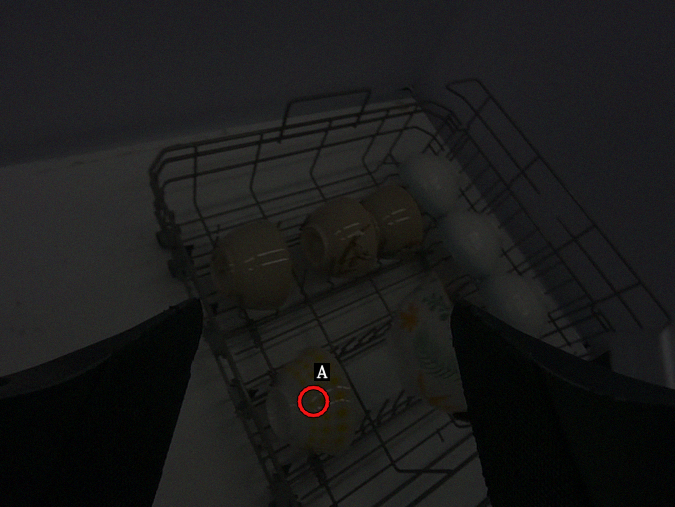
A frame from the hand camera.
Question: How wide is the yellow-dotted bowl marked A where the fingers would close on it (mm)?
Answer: The span of the yellow-dotted bowl marked A from edge to edge is 97 mm.

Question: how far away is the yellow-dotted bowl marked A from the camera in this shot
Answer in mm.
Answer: The camera depth at the yellow-dotted bowl marked A is 413 mm.

